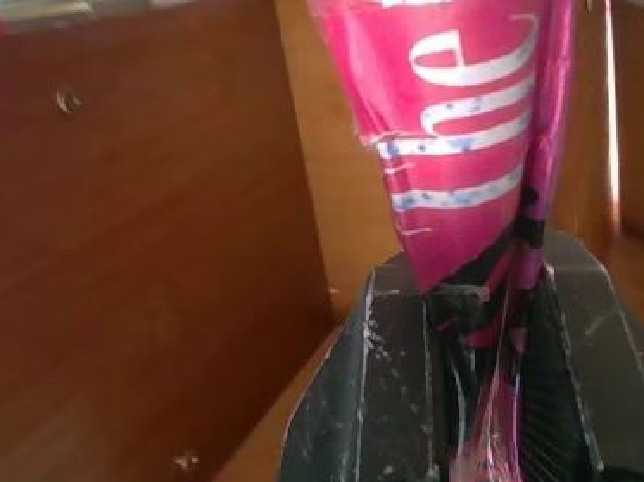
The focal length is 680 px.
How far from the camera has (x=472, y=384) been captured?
7.2cm

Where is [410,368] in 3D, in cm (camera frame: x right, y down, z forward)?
(0.8, 1.2, 6.5)

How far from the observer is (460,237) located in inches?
2.58

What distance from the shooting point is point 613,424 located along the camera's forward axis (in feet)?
0.193

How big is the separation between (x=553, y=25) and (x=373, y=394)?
1.49 inches

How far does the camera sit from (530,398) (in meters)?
0.072

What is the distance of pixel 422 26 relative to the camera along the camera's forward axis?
0.057m

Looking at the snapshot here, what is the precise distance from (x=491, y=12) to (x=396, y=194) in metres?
0.019

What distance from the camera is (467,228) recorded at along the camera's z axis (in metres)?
0.065

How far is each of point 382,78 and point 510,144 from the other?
0.043 ft

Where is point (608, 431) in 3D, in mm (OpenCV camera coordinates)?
(26, 17, 58)

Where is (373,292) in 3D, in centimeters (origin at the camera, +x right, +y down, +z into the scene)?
(0.6, 0.5, 7.2)

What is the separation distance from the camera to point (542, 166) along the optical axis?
0.212 feet

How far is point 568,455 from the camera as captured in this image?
61 millimetres

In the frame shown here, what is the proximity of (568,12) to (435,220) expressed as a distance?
0.023 meters

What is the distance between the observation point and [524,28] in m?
0.057
